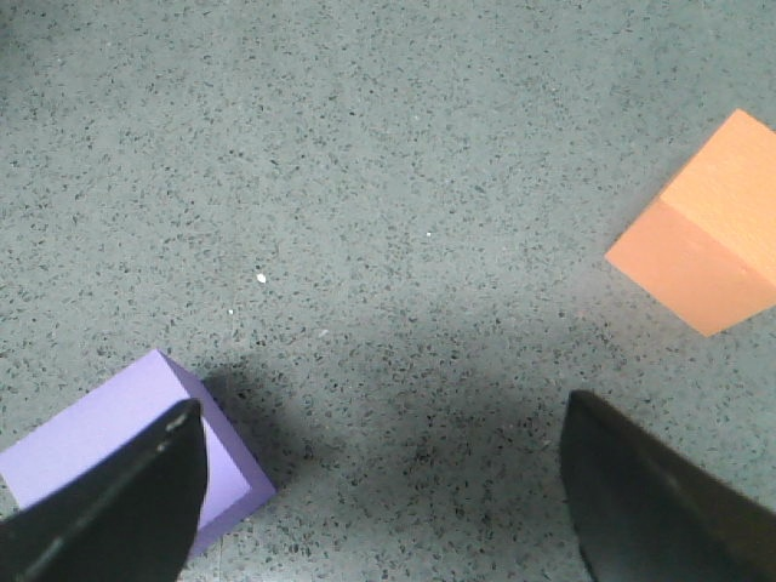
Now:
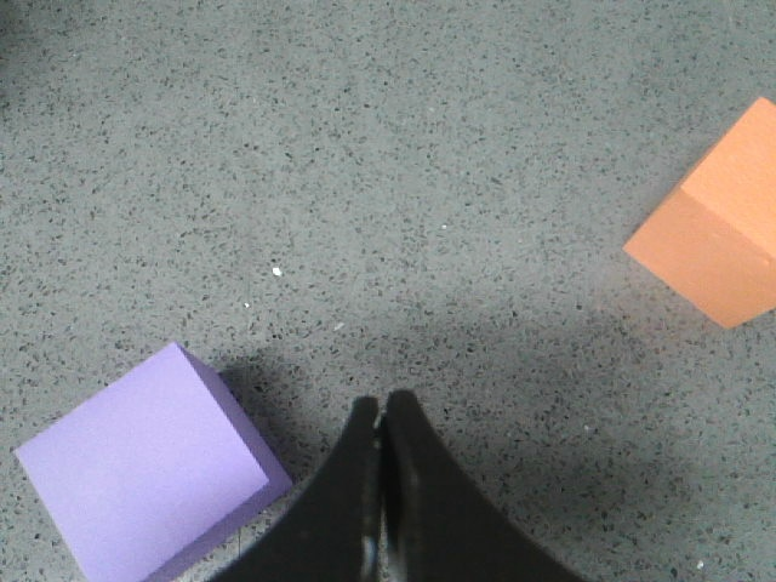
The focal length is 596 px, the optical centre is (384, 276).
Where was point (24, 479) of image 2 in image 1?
[4, 487]
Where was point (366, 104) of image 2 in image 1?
[352, 112]
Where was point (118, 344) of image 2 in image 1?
[100, 351]
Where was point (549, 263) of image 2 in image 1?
[532, 271]
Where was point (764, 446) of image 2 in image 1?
[743, 452]
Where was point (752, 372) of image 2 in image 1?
[731, 379]
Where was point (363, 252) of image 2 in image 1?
[347, 259]
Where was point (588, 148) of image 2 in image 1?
[571, 157]
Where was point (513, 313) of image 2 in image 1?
[496, 320]
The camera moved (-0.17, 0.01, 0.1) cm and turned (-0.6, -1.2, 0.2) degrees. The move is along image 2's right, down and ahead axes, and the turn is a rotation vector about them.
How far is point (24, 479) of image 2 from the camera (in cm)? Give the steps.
Same point in image 1: (4, 487)
Lens distortion: small
Without the rotation = (4, 487) rotated by (0.6, 1.2, -0.2) degrees = (23, 479)
Parallax in x = 23 − 24 = -1 px, too small to triangulate
Depth by eye ≈ 25.0 cm
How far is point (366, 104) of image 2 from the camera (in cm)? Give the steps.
Same point in image 1: (352, 112)
Lens distortion: small
Without the rotation = (352, 112) rotated by (0.6, 1.2, -0.2) degrees = (364, 106)
Parallax in x = 364 − 366 = -2 px, too small to triangulate
Depth by eye ≈ 31.5 cm
